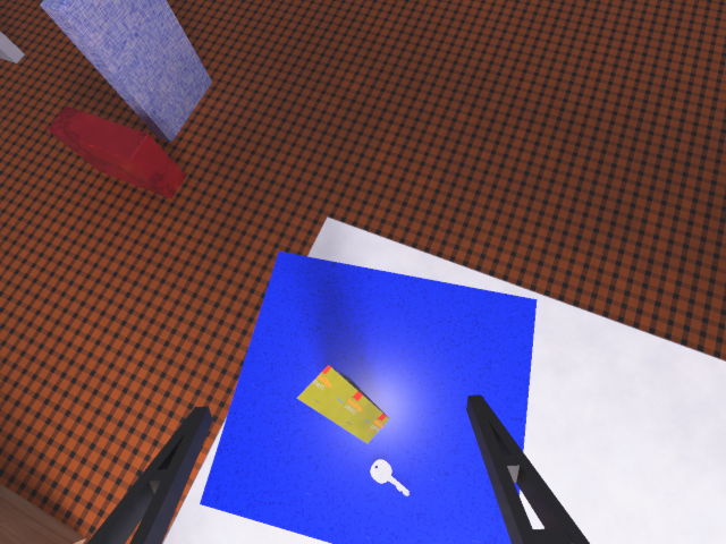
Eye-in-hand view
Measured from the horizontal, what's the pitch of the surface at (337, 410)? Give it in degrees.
~65°
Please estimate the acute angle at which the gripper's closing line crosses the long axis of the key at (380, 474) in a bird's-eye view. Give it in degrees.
~40°
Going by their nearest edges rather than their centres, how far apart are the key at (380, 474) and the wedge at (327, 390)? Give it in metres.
~0.02 meters
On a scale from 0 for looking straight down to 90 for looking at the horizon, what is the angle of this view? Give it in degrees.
~20°
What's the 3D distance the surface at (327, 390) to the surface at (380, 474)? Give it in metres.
~0.18 meters
